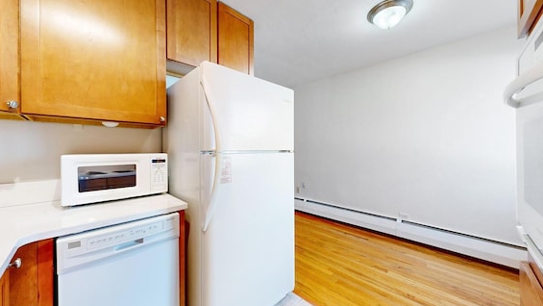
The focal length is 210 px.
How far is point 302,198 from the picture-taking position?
387 cm

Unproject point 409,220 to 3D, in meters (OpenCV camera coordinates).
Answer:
(1.73, 0.84, 2.55)

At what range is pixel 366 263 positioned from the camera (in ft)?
6.94

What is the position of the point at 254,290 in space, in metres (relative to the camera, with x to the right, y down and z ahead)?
(-0.10, 0.86, 1.34)

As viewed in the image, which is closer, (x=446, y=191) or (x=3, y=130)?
(x=3, y=130)

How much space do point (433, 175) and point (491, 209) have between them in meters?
0.56

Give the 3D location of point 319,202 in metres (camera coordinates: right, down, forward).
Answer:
(0.84, 0.85, 3.59)

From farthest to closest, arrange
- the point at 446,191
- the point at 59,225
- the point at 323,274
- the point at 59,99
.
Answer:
the point at 446,191
the point at 323,274
the point at 59,99
the point at 59,225

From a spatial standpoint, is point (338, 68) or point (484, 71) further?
point (338, 68)

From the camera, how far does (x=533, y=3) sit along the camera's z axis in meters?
0.55

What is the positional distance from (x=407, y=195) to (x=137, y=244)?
2833 millimetres

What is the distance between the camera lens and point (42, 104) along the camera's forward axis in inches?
40.5

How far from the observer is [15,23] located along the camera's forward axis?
37.9 inches

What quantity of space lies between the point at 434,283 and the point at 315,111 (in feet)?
8.99

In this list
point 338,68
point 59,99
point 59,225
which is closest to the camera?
point 59,225

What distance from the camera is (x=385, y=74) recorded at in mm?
2744

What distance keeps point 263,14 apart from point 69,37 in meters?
1.35

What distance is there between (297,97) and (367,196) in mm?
2144

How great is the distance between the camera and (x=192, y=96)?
1.22 metres

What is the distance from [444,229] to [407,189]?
552mm

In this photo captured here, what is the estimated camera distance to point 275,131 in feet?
4.66

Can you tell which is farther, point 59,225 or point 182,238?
point 182,238

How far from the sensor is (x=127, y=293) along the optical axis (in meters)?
1.01
